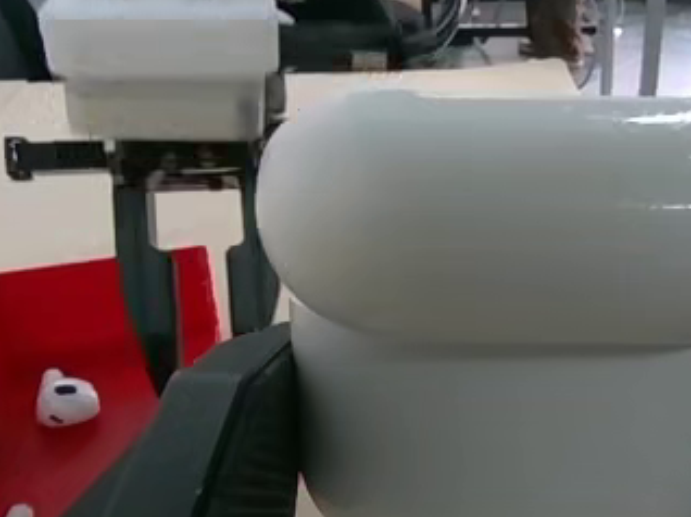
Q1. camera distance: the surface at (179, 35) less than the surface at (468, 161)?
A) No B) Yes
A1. A

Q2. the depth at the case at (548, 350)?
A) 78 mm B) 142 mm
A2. A

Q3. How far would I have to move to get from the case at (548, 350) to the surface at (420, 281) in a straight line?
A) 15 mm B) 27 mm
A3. A

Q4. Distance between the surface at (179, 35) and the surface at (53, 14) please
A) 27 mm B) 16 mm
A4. A

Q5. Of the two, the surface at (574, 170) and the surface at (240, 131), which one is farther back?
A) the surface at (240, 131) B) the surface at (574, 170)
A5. A

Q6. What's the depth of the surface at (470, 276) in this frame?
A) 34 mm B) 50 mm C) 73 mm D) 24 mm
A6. C

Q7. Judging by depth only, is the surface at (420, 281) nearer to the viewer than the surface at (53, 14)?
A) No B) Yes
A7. B

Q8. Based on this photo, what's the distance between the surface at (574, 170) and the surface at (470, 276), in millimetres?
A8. 13 mm

